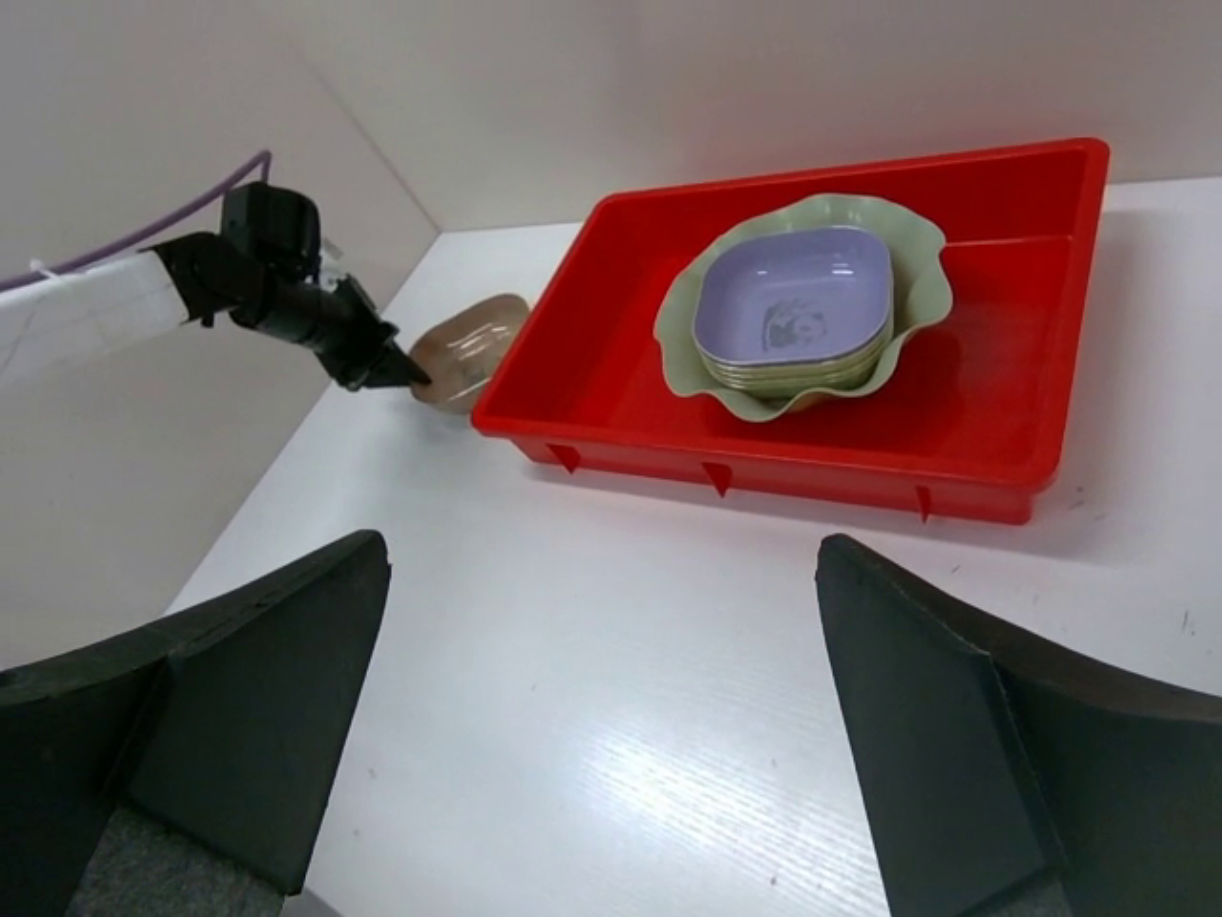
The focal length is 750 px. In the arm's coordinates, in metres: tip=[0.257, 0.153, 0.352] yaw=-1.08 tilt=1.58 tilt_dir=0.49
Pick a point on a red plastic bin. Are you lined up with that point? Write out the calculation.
Red plastic bin: pixel (961, 438)
Spot straight below the gripper: (904, 882)
Gap right in the image ≈ 0.098 m
Gap up in the image ≈ 0.258 m
Image right, in the arm's axes = (cos(yaw), sin(yaw)) = (cos(-1.08), sin(-1.08)) = (0.471, -0.882)
Image up, in the arm's axes = (-sin(yaw), cos(yaw)) = (0.882, 0.471)
Move = gap right × image right + gap up × image up = 0.098 × (0.471, -0.882) + 0.258 × (0.882, 0.471) = (0.274, 0.035) m
Goal = tip + move = (0.257, 0.153) + (0.274, 0.035) = (0.531, 0.188) m
Distance to move = √(0.274² + 0.035²) = 0.276 m
Lined up (within 0.02 m)? 0.276 ≥ 0.02, so no
